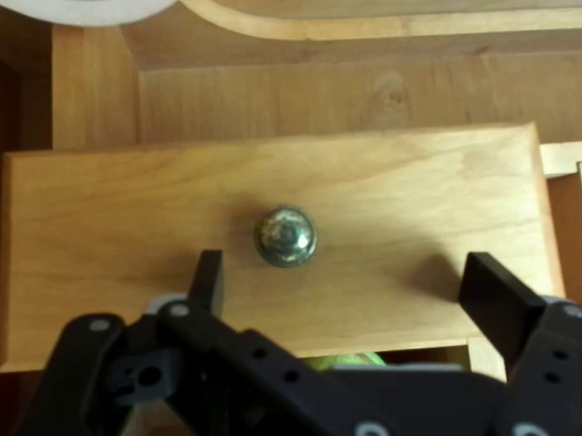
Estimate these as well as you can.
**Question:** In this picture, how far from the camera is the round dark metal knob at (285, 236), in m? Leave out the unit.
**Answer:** 0.159

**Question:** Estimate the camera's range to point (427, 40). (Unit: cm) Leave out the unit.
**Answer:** 38.3

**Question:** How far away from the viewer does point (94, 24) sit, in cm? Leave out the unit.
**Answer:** 22.4

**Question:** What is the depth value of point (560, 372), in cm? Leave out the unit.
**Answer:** 9.0

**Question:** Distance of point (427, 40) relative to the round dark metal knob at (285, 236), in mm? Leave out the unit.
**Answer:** 296

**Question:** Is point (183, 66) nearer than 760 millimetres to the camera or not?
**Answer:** yes

